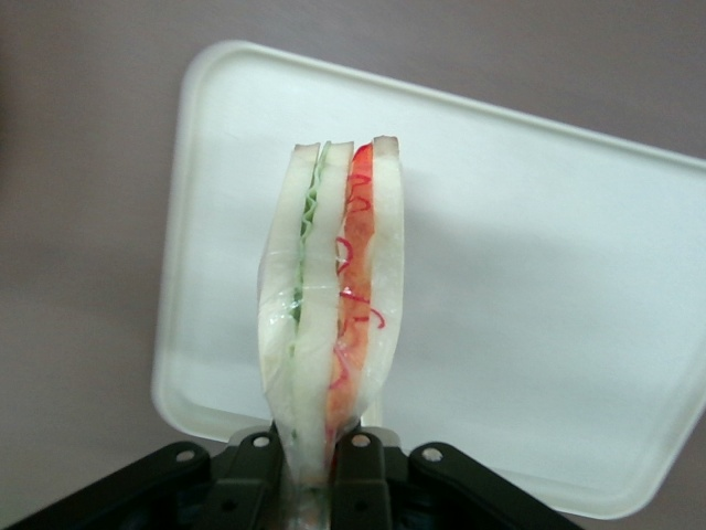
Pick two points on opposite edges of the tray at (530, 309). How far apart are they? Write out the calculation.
True size ≈ 24.5 cm
Opposite edges: (403, 444), (474, 101)
Size in pixels = √((474 - 403)² + (444 - 101)²) = 350 px
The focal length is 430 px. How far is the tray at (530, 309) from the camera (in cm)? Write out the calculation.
Distance from the camera = focal length × true size / size in pixels = 430 × 24.5 / 350 = 30.1 cm
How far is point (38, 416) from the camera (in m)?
0.325
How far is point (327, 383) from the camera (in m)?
0.115
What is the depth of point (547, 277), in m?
0.285
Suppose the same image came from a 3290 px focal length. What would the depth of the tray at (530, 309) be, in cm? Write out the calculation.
Distance from the camera = focal length × true size / size in pixels = 3290 × 24.5 / 350 = 230.3 cm
